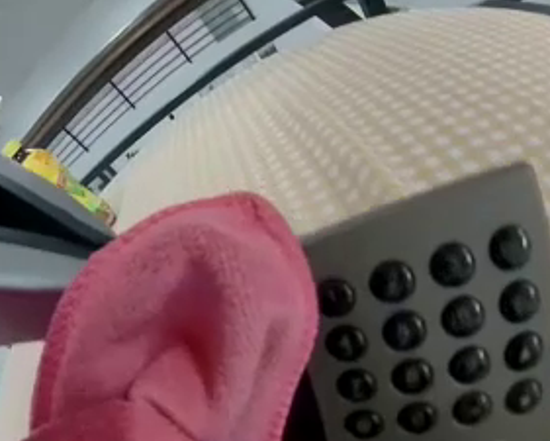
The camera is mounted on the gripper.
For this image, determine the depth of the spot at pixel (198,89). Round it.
About 95 cm
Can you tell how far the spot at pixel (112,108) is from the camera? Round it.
About 657 cm
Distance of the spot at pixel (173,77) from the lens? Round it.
About 678 cm
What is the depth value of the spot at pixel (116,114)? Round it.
About 663 cm
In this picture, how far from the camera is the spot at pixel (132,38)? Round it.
About 79 cm
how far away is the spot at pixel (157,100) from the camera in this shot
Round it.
About 677 cm
